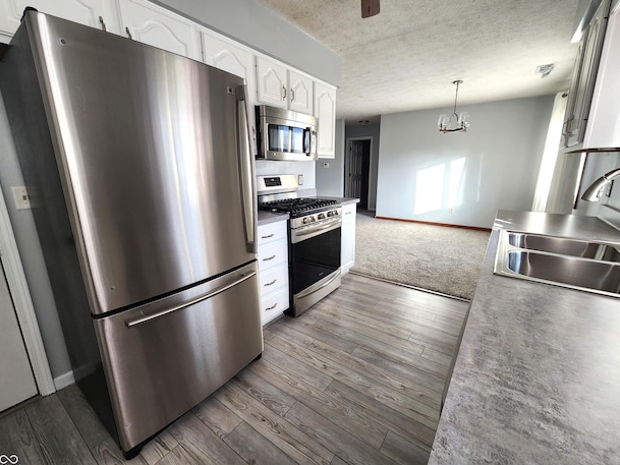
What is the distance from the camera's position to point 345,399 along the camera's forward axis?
152 cm

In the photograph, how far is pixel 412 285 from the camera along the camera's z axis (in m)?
2.90

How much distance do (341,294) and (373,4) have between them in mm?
2315

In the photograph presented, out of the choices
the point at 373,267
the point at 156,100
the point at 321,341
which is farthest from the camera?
the point at 373,267

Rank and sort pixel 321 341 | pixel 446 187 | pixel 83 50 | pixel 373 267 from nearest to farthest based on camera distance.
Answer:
pixel 83 50, pixel 321 341, pixel 373 267, pixel 446 187

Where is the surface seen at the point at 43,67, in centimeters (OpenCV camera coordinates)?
(-85, -53, 85)

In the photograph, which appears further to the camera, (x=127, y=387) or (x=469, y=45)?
(x=469, y=45)

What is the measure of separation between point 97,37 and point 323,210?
1.75 meters

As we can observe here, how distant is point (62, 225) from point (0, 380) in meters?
1.12

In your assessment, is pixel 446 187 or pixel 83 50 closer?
pixel 83 50

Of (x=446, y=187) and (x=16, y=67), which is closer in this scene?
(x=16, y=67)

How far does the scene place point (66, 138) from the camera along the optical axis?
2.96ft

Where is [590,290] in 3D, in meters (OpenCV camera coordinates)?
(0.99, 0.20, 0.90)

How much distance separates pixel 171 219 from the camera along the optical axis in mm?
1173

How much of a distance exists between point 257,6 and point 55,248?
208 cm

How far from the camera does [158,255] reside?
1.16 meters

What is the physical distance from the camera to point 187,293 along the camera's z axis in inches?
50.4

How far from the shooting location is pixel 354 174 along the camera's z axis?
7.98 meters

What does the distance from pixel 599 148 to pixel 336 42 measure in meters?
2.25

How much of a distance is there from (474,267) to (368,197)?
187 inches

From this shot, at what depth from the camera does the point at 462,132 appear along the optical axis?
5.14 metres

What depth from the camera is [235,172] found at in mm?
1407

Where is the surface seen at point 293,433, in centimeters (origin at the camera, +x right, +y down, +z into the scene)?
(-8, 102, 133)
